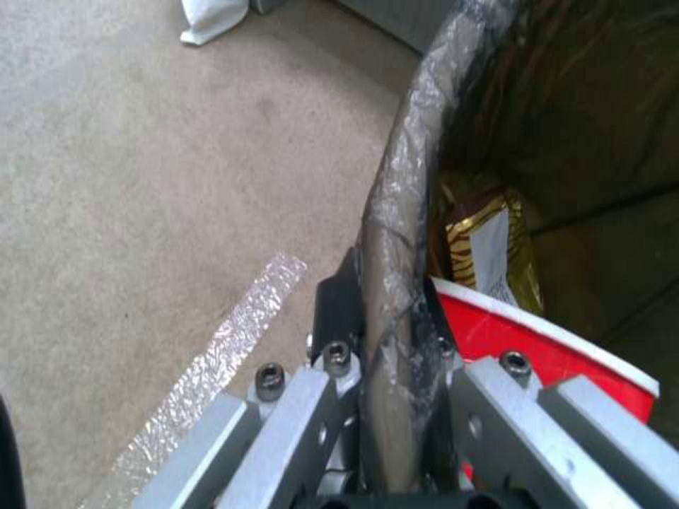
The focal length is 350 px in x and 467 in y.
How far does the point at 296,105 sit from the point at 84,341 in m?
0.402

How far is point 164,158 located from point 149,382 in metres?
0.267

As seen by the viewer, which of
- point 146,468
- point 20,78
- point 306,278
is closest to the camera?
point 146,468

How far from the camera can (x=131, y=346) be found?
0.411 m

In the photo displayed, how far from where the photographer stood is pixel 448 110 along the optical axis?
0.412 feet

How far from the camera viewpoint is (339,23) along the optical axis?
70.1 centimetres

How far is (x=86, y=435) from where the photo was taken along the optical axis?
1.206 ft

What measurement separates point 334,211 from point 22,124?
499 millimetres

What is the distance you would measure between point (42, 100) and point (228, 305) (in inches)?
17.12

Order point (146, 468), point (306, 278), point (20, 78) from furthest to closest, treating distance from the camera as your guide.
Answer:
point (20, 78)
point (306, 278)
point (146, 468)

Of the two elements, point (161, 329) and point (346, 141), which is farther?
point (346, 141)

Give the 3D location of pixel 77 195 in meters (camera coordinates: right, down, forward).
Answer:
(-0.375, -0.065, 0.494)

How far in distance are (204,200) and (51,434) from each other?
27.1 centimetres

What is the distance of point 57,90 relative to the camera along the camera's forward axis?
1.883ft

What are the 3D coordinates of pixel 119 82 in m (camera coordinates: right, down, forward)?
(-0.380, -0.226, 0.596)

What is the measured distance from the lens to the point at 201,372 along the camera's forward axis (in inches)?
15.96

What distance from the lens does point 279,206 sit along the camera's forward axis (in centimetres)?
50.8

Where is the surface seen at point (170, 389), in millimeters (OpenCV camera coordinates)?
(-192, 115, 395)

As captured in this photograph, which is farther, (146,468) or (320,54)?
(320,54)

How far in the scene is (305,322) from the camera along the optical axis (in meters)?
0.439

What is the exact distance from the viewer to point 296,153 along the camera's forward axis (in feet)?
1.813

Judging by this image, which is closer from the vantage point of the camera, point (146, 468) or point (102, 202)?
point (146, 468)

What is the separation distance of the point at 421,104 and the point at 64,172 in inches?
22.92
